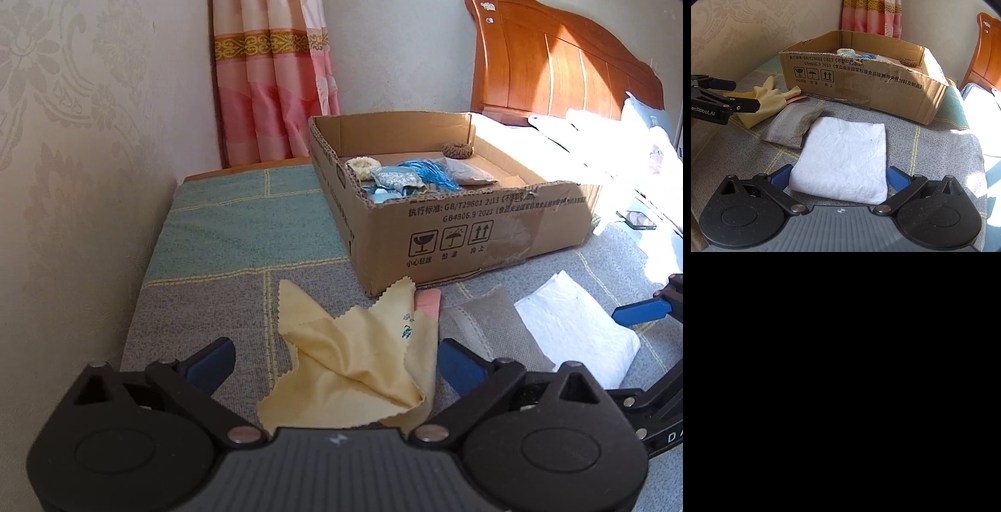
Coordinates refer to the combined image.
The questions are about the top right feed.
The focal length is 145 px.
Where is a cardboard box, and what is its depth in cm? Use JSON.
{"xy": [865, 81], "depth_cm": 17.8}
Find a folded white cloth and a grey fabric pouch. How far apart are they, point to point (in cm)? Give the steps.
Folded white cloth: at (846, 157), depth ≈ 15.8 cm
Grey fabric pouch: at (792, 124), depth ≈ 16.8 cm
Gap across the image ≈ 7.5 cm
Depth gap = 16.8 - 15.8 = 1.0 cm
Distance = sqrt(gap across the image^2 + depth gap^2) = sqrt(7.5^2 + 1.0^2) = 7.6 cm
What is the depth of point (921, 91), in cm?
15.5
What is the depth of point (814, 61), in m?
0.18
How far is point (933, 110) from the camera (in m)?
0.17
